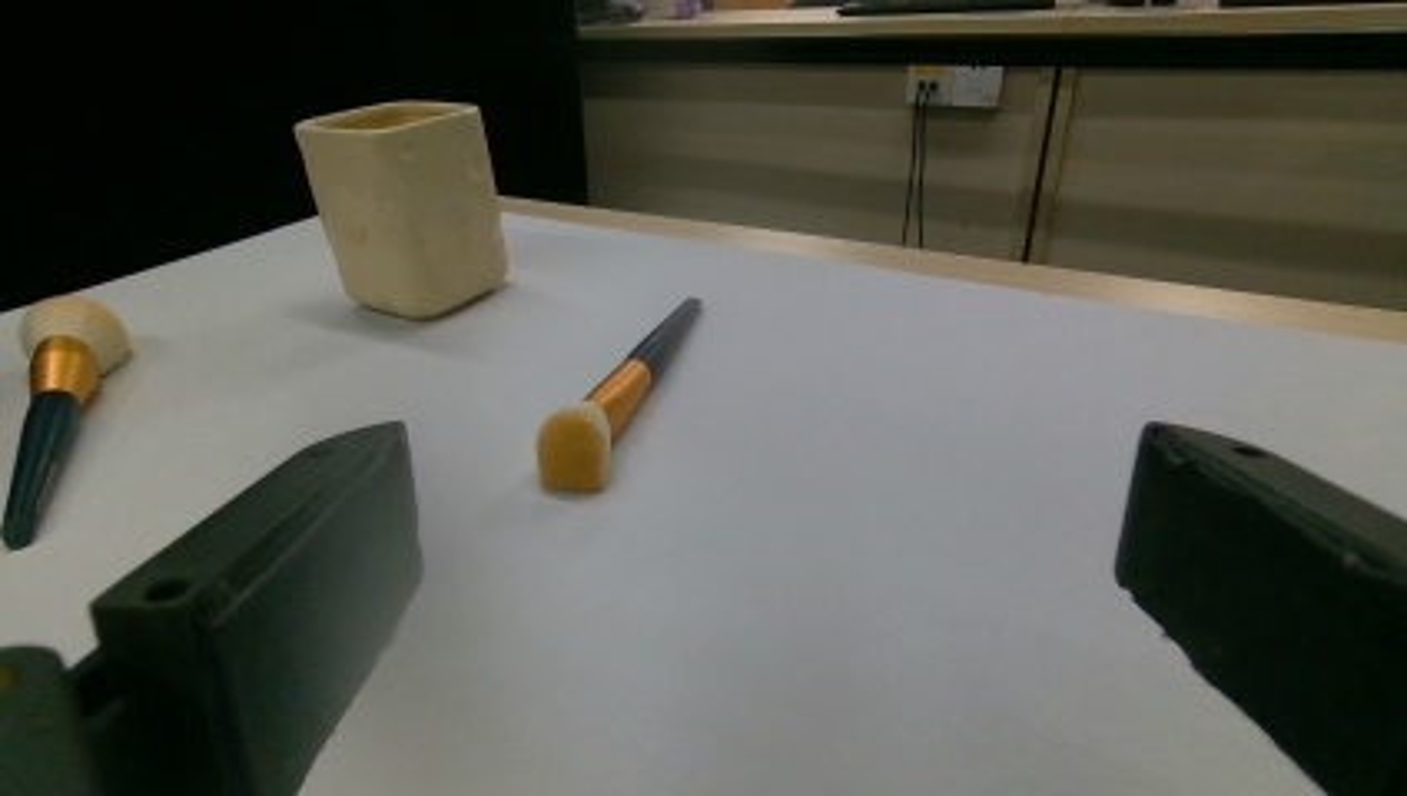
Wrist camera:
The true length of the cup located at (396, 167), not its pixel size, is 13.5 cm.
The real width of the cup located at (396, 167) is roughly 9.6 cm.
